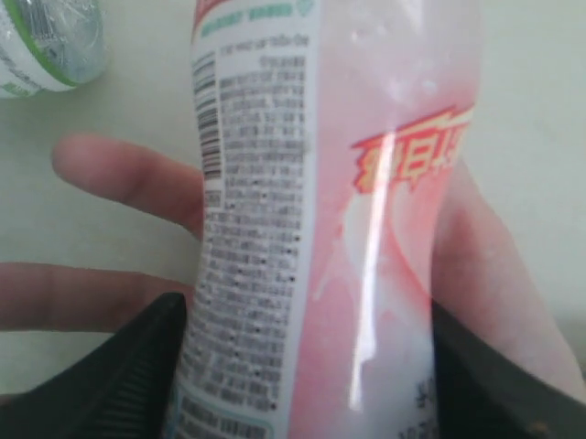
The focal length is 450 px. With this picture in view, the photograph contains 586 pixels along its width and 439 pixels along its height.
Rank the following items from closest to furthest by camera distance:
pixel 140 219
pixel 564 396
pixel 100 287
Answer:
pixel 564 396 < pixel 100 287 < pixel 140 219

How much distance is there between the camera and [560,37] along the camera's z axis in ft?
0.60

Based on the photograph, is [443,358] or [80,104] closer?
[443,358]

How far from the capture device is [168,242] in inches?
6.94

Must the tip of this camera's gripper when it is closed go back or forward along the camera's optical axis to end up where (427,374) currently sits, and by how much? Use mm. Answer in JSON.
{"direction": "back", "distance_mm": 37}

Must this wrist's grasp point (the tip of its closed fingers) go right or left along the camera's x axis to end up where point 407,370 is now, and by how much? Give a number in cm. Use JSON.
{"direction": "right", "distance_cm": 1.9}

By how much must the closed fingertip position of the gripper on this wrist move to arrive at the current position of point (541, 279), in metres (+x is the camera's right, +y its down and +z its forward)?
(0.094, -0.004, 0.054)

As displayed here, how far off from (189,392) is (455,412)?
4.9 centimetres

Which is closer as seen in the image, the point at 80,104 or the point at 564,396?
the point at 564,396

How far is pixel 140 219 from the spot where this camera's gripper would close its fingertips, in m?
0.09

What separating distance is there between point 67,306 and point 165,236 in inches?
2.49

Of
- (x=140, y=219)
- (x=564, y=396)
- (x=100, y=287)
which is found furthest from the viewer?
(x=140, y=219)

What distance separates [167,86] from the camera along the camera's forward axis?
0.601 ft

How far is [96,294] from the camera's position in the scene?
0.393 feet

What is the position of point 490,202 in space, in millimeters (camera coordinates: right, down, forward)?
(78, 0, 177)

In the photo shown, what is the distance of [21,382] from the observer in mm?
171

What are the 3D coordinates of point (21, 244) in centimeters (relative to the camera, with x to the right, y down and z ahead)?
(-10.4, 1.7, 17.7)

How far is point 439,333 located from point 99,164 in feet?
0.30

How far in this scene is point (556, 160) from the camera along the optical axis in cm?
17.9

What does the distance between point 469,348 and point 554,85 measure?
13.9 cm

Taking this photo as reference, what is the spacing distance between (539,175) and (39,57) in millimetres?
181

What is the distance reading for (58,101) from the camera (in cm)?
18.2

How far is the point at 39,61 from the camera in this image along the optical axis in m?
0.14

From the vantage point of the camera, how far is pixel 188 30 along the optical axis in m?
0.19

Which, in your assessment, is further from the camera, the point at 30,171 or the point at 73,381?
the point at 30,171

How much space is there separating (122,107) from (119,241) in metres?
0.05

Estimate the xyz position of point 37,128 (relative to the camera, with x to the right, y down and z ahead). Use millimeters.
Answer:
(-101, -29, 181)
